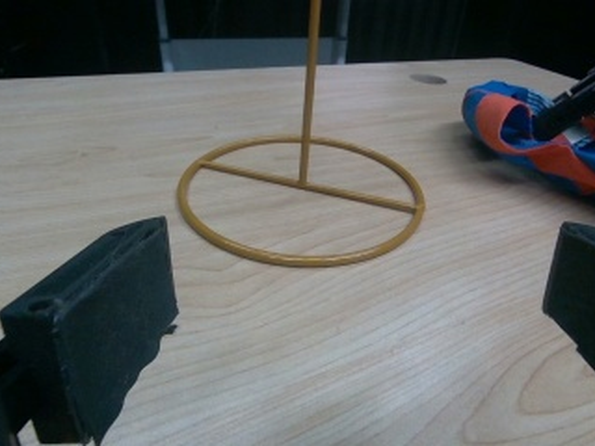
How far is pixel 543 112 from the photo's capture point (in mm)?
326

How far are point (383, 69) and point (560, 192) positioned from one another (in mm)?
328

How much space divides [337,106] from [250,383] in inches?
12.77

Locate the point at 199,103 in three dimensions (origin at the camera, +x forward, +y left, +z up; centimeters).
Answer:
(40.1, 9.5, 11.8)

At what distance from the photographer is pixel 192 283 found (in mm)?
194

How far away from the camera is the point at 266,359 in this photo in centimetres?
15.9

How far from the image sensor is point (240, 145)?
0.317 m

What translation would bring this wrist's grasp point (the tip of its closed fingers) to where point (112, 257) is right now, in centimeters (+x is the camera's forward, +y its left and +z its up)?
(-3.8, 5.0, 0.0)

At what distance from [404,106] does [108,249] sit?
1.322 feet

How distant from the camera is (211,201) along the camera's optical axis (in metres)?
0.252

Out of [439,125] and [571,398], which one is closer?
[571,398]

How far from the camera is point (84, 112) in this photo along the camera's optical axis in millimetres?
366

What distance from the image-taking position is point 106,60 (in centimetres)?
144.8

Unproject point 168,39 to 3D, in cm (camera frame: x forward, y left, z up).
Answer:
(153.2, 48.3, 68.8)

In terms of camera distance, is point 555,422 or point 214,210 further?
point 214,210

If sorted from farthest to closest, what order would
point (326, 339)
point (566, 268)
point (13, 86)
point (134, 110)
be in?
point (13, 86) → point (134, 110) → point (326, 339) → point (566, 268)

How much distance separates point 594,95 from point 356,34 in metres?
2.129

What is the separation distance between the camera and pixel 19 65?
5.327 ft

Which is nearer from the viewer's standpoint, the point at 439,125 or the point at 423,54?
the point at 439,125

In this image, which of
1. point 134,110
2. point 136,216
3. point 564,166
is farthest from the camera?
point 134,110

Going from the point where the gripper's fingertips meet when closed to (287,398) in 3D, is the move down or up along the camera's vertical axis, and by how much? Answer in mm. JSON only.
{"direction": "down", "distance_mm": 57}

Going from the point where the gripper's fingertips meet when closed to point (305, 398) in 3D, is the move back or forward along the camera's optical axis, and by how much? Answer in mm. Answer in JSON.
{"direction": "forward", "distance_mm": 34}

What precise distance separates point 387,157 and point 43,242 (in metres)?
0.240

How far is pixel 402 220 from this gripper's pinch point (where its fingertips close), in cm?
14.3

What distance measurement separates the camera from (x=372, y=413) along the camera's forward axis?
0.142m

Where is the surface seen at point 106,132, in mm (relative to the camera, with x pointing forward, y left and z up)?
(331, 152, 72)

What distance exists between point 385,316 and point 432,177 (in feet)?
0.499
